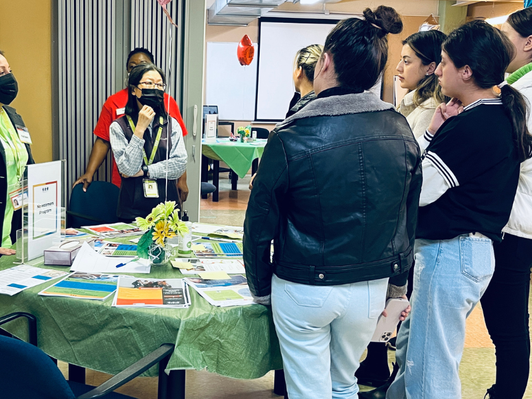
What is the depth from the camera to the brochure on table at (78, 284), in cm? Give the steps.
Edges: (38, 293), (118, 276)
Real size across the view ≈ 28.2 cm
Apparent size = √((118 − 38)² + (293 − 276)²) = 82 px
Focal length ≈ 540 px
Distance = focal length × real size / apparent size = 540 × 28.2 / 82 = 185.7 cm
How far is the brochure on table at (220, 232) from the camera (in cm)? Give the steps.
Edges: (190, 228), (243, 234)
Real size across the view ≈ 26.4 cm
Apparent size = √((243 − 190)² + (234 − 228)²) = 53 px
Distance = focal length × real size / apparent size = 540 × 26.4 / 53 = 269.0 cm
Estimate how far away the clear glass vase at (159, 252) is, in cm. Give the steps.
Edges: (148, 250), (174, 250)
Real size across the view ≈ 10.0 cm
Apparent size = 174 − 148 = 26 px
Distance = focal length × real size / apparent size = 540 × 10.0 / 26 = 207.7 cm
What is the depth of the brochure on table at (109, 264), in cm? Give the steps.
Edges: (74, 258), (150, 265)
Real size across the view ≈ 30.0 cm
Apparent size = √((150 − 74)² + (265 − 258)²) = 76 px
Distance = focal length × real size / apparent size = 540 × 30.0 / 76 = 213.2 cm
